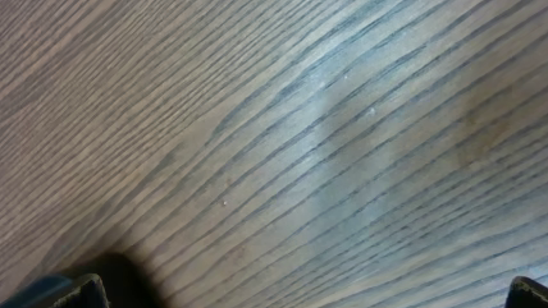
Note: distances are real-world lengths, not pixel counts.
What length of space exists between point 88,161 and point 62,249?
0.231ft

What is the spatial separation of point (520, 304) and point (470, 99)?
0.12 metres

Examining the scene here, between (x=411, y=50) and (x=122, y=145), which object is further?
(x=122, y=145)

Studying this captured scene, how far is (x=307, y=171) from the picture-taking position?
21.9 cm

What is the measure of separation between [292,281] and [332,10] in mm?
148

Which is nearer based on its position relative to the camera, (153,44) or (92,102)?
(153,44)

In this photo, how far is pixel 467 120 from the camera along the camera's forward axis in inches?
7.35

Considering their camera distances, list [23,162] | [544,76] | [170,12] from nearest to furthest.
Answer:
[544,76]
[170,12]
[23,162]

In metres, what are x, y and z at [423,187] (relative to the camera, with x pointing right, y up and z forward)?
(0.074, -0.016, 0.200)

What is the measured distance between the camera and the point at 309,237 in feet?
0.74

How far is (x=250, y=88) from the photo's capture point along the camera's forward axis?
22.1 centimetres

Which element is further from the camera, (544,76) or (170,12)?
(170,12)

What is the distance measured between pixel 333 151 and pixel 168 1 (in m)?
0.12

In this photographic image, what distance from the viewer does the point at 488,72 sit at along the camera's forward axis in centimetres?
18.0

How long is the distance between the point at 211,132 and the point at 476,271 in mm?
156

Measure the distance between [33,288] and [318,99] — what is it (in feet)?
0.64

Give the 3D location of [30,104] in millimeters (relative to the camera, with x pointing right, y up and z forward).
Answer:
(-155, 32, 274)

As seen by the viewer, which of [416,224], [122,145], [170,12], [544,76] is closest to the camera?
[544,76]

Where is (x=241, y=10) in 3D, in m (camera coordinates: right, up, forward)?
(-0.016, 0.074, 0.213)

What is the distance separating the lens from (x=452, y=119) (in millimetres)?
189

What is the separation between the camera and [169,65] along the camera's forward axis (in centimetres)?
23.4

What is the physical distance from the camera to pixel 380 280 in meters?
0.22

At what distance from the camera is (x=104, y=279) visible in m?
0.25
